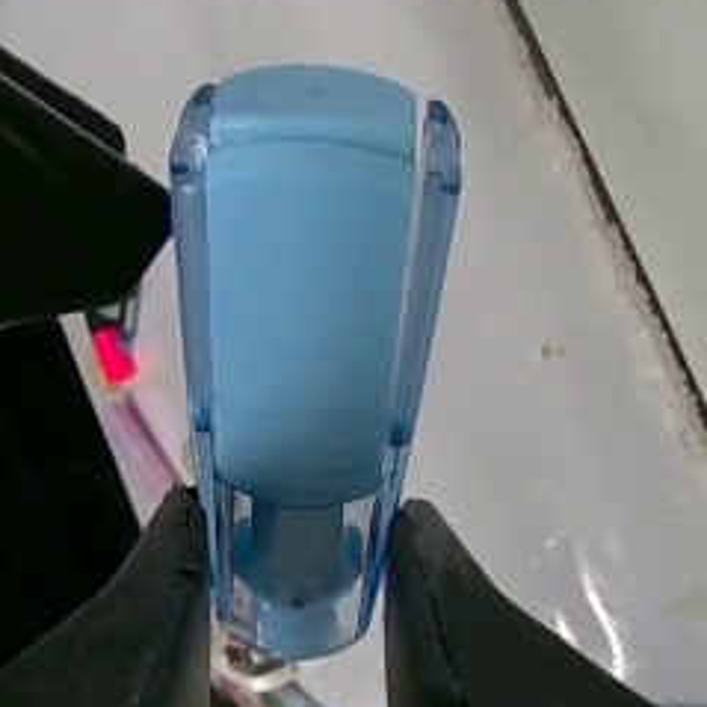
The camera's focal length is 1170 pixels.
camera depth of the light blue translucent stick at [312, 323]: 4.7 in
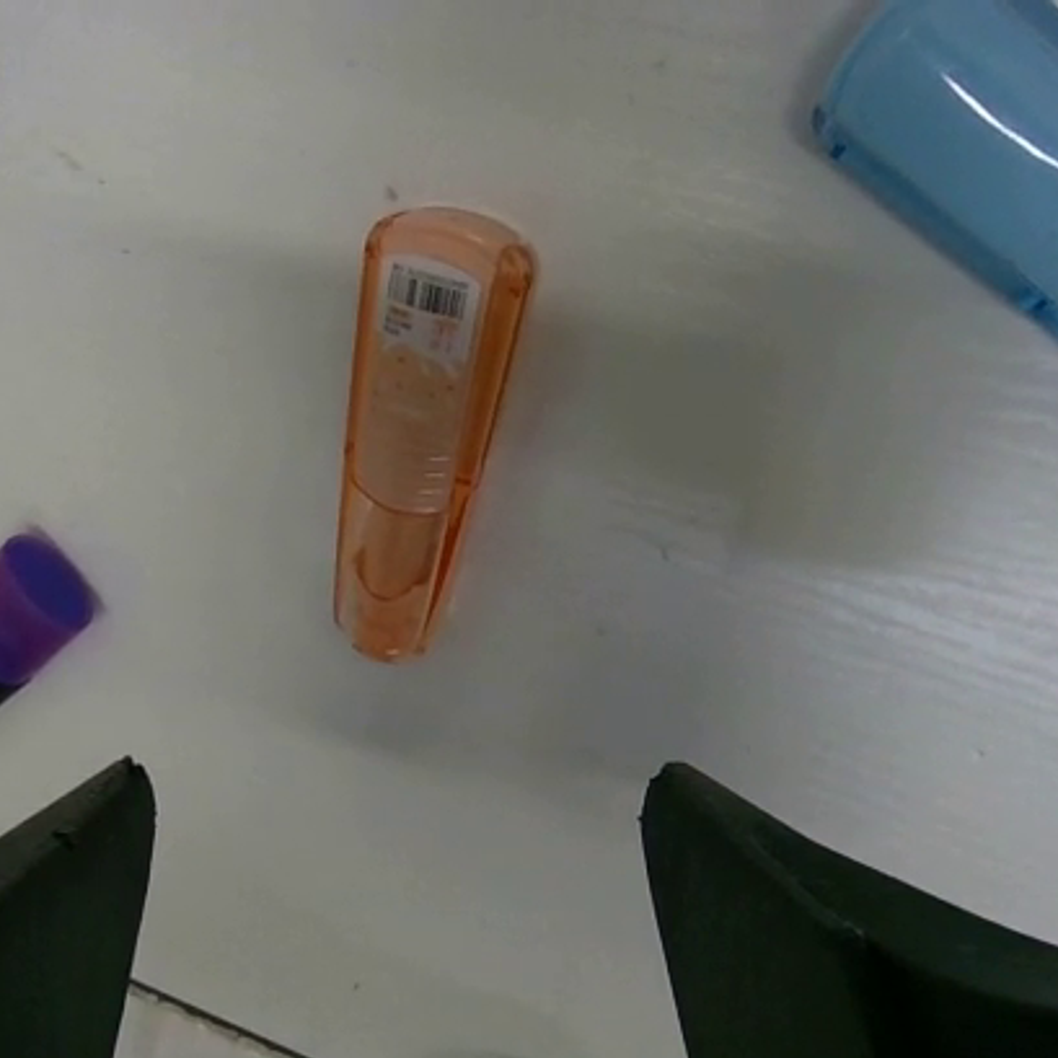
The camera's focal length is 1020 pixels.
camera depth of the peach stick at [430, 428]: 6.8 in
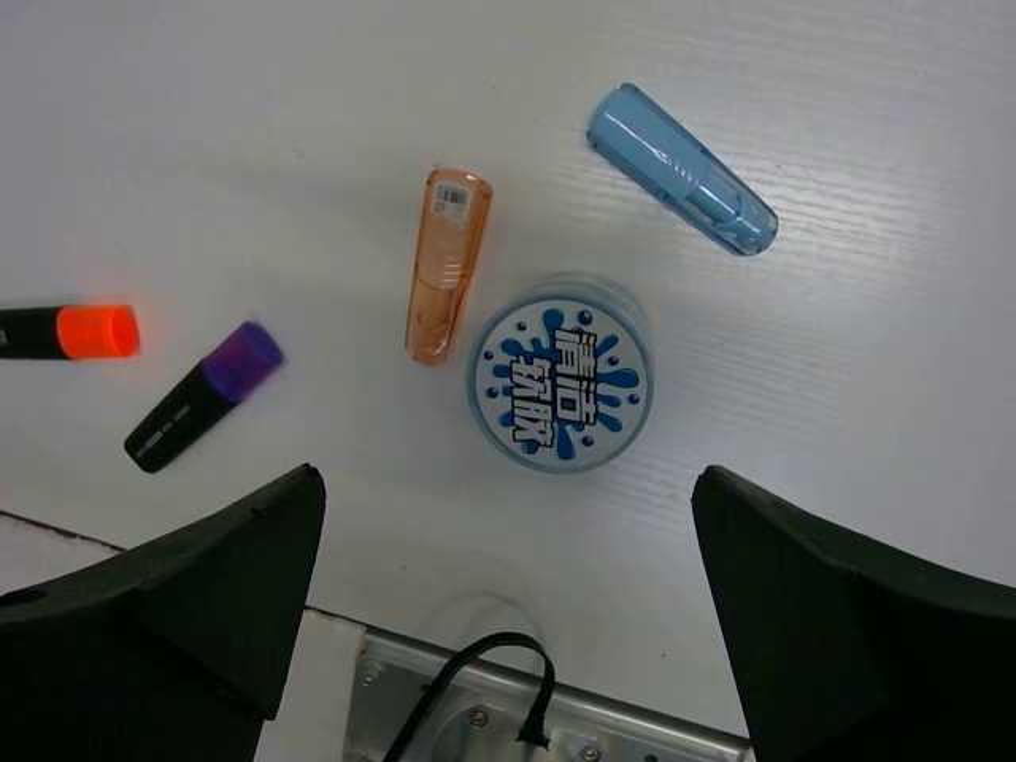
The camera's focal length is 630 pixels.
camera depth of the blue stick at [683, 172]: 9.4 in
